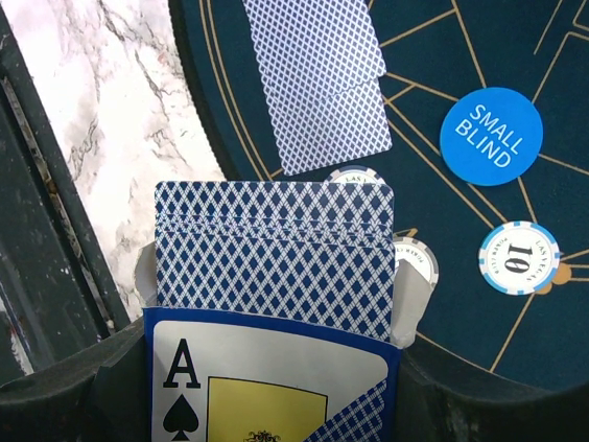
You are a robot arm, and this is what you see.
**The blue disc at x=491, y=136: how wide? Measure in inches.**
Around 2.0 inches across.

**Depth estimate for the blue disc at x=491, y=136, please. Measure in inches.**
Close to 8.3 inches.

